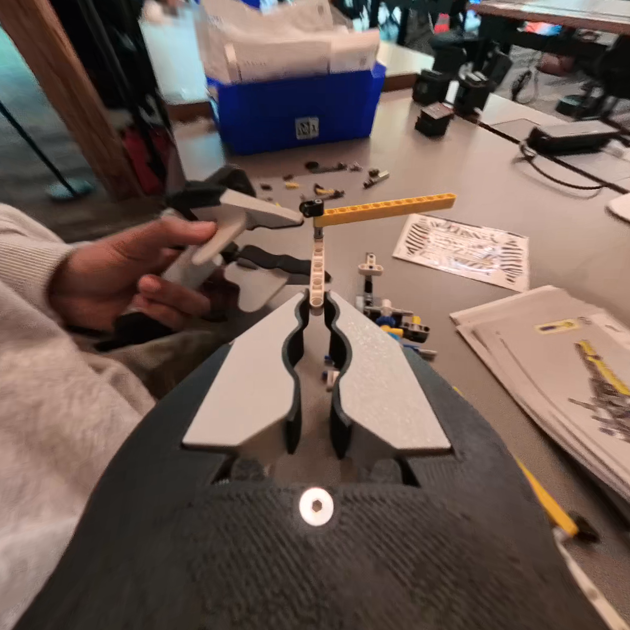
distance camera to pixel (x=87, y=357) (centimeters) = 21.6
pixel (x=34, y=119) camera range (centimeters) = 266.8
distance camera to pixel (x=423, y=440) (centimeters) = 6.5
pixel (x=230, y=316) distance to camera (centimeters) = 28.1
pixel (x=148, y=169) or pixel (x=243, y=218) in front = pixel (x=243, y=218)
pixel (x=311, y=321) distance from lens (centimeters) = 27.2
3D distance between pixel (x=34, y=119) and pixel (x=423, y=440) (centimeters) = 419.2
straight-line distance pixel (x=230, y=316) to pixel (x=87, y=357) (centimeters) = 11.6
